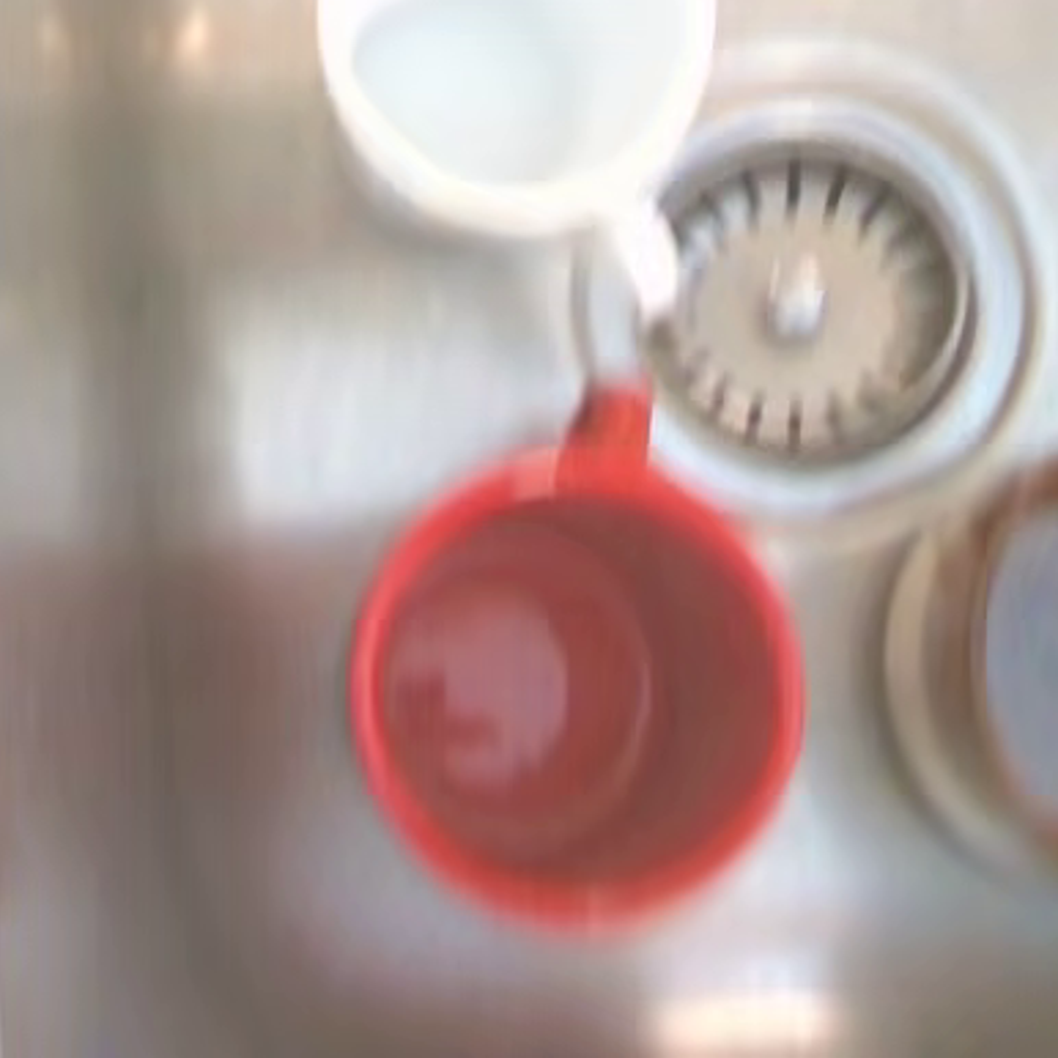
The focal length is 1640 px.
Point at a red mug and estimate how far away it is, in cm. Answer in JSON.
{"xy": [579, 661], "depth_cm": 42.7}
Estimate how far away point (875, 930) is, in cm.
42.4
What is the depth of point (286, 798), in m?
0.424
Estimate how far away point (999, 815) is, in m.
0.372
